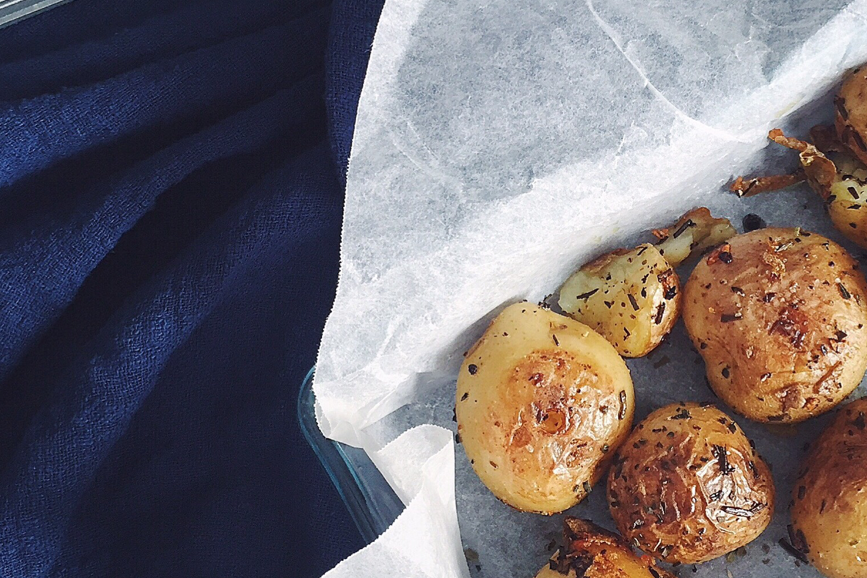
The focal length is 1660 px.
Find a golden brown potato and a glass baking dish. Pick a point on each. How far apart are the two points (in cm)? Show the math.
Golden brown potato: at (541, 408), depth ~ 38.9 cm
Glass baking dish: at (349, 472), depth ~ 41.6 cm
Difference across the image ~ 5.3 cm
Depth difference = 41.6 - 38.9 = 2.7 cm
Straight-line distance = sqrt(difference across the image**2 + depth difference**2) = sqrt(5.3**2 + 2.7**2) = 5.9 cm
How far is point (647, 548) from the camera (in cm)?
39.8
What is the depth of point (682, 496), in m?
0.389
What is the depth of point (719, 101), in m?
0.409
